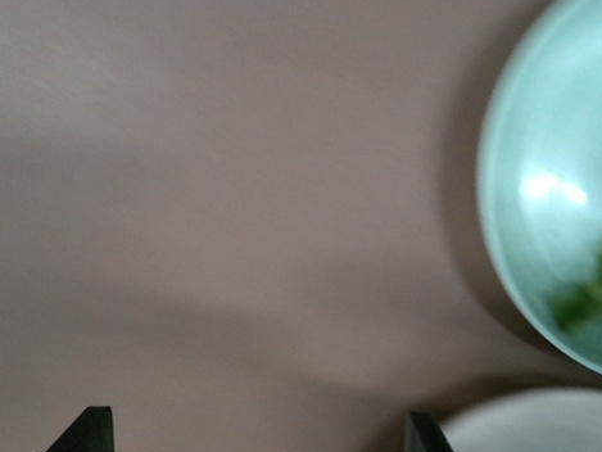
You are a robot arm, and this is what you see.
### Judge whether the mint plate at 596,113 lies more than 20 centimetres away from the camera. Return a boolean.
true

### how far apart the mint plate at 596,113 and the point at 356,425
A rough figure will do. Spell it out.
nineteen centimetres

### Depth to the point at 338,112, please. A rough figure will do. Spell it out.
twenty-four centimetres

